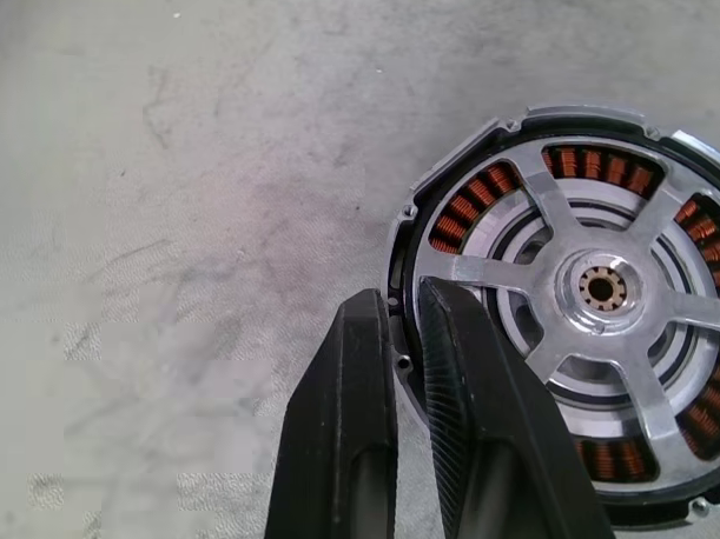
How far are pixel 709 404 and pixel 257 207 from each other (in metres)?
0.126

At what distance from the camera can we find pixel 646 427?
9.8 cm

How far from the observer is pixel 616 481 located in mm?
99

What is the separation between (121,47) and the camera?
157 mm

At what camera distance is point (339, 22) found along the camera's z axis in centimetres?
15.9

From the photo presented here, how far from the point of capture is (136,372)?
0.125 meters

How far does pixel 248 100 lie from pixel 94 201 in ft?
0.188

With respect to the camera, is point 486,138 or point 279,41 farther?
point 279,41

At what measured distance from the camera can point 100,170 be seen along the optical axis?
144mm

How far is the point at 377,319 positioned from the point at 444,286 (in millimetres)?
23

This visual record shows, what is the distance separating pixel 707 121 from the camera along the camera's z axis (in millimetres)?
145

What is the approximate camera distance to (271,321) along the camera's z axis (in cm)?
13.0

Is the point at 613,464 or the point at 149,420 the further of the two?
the point at 149,420

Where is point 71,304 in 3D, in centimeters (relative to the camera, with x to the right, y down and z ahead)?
(-8.2, 1.0, 13.1)

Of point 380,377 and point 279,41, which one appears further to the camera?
point 279,41

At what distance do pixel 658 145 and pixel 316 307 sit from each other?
99mm

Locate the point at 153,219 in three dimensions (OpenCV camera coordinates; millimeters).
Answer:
(-62, -15, 139)
